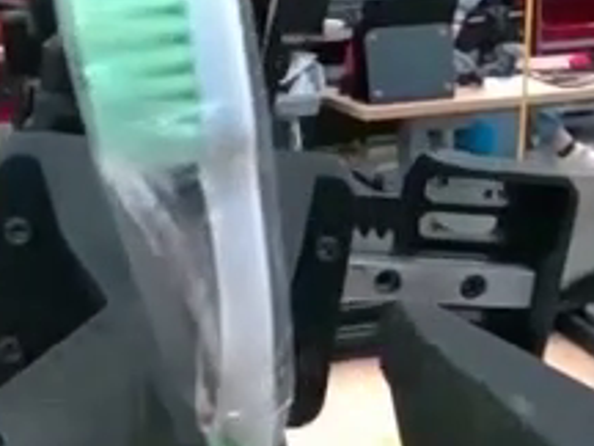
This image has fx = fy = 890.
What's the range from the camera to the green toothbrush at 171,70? ~89 millimeters
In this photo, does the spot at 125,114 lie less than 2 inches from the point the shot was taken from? No
